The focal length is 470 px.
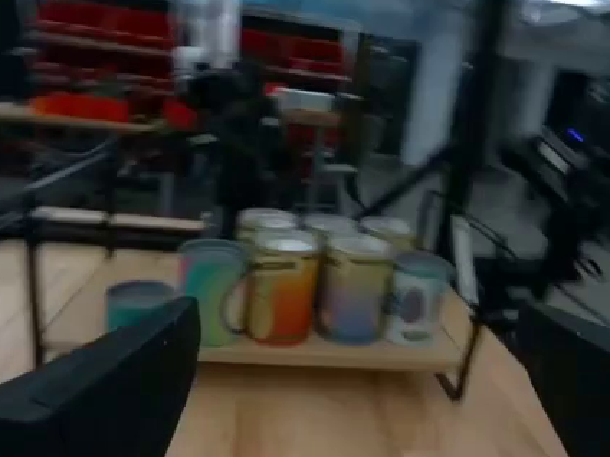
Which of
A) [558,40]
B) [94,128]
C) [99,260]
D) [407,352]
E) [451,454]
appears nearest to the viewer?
[451,454]

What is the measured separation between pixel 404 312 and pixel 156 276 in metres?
0.304

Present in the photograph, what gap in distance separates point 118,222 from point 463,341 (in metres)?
0.603

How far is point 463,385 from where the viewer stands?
18.35 inches

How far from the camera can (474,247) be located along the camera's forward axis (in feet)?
2.582

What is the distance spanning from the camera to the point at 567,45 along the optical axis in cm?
345.5

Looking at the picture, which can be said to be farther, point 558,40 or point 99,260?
point 558,40

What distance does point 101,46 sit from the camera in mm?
3107

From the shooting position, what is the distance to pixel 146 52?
317.4cm

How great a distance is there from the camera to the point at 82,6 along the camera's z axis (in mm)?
3038

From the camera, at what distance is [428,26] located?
3726mm

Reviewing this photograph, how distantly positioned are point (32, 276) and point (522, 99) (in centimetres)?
395.6

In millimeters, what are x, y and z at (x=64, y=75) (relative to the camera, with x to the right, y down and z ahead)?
(-1558, -990, 3106)

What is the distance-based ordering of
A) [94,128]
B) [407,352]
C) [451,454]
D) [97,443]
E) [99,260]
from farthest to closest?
[94,128]
[99,260]
[407,352]
[451,454]
[97,443]

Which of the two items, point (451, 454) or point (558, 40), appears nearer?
point (451, 454)

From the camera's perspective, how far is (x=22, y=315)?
0.529 metres

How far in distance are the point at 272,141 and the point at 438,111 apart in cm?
368.3

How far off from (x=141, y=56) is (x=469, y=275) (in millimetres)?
3042

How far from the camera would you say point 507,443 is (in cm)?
41.2

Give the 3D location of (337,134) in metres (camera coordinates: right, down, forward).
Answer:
(0.218, -0.624, 3.115)

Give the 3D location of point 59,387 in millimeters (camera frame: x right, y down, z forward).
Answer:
(-33, 21, 63)

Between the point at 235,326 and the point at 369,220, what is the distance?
201mm

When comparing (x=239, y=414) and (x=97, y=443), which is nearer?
(x=97, y=443)
